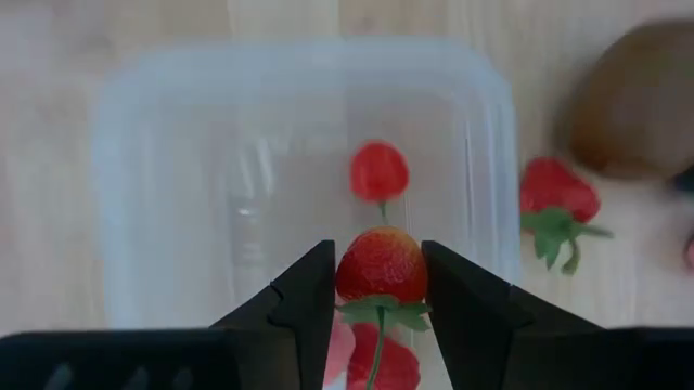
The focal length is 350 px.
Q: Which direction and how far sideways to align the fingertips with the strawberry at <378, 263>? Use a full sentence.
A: I need to move sideways to line up with the strawberry at <378, 263>, and the move is 0.2 cm to the left.
